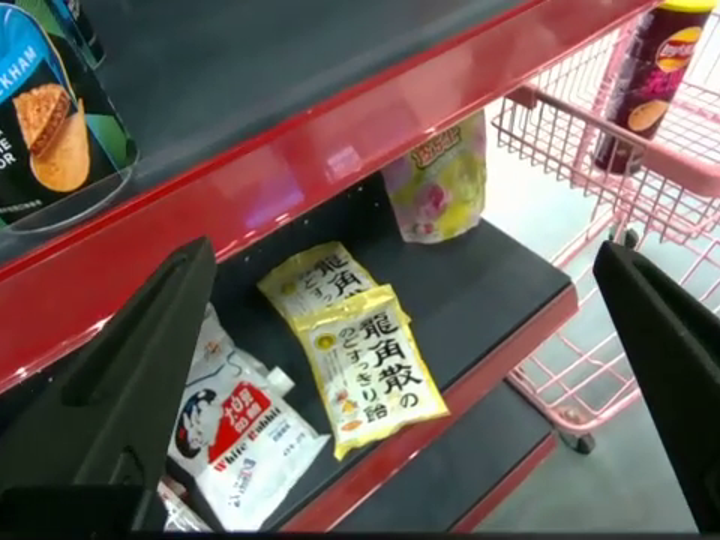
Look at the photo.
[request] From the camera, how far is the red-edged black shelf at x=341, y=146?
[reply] Around 9.5 in.
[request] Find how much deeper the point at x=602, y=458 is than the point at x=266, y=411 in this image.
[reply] Around 16.9 in.
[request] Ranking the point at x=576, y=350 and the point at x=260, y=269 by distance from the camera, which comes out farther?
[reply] The point at x=576, y=350.
